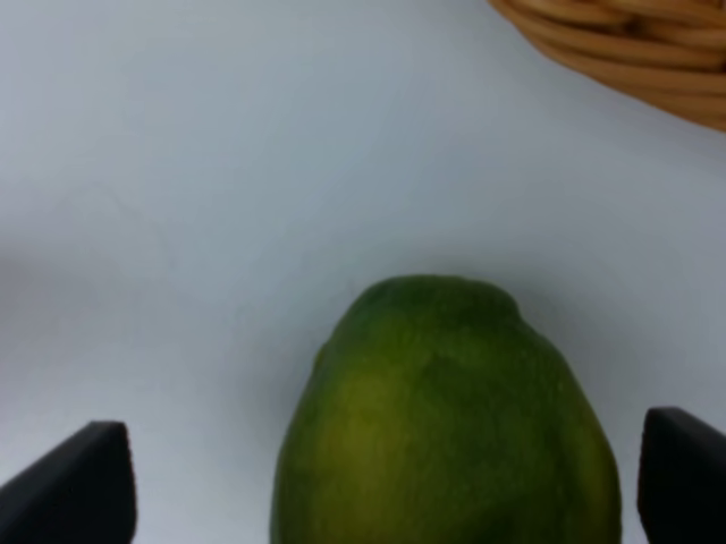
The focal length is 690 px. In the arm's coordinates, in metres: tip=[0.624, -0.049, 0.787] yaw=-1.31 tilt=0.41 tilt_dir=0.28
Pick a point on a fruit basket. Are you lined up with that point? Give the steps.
Fruit basket: pixel (653, 50)
Where the gripper would land: (381, 445)
Gap right in the picture ≈ 0.046 m
Gap up in the picture ≈ 0.068 m
Picture right, in the arm's axes = (cos(yaw), sin(yaw)) = (cos(-1.31), sin(-1.31)) = (0.258, -0.966)
Picture up, in the arm's axes = (-sin(yaw), cos(yaw)) = (0.966, 0.258)
Move = gap right × picture right + gap up × picture up = 0.046 × (0.258, -0.966) + 0.068 × (0.966, 0.258) = (0.078, -0.027) m
Target = tip + move = (0.624, -0.049) + (0.078, -0.027) = (0.702, -0.076) m
Distance to move = √(0.078² + (-0.027)²) = 0.083 m
Lined up (within 0.02 m)? 0.083 ≥ 0.02, so no
